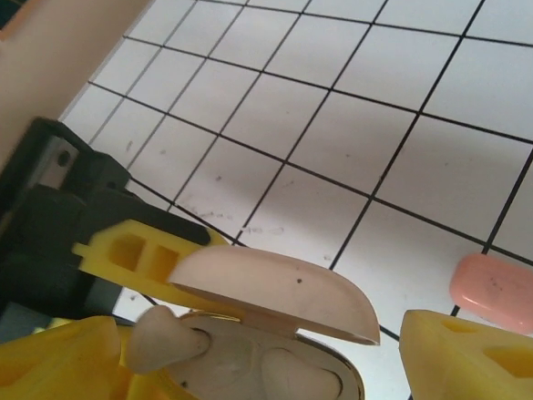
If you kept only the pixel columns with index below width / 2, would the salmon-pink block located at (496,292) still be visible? no
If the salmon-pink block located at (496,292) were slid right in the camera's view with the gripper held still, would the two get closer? no
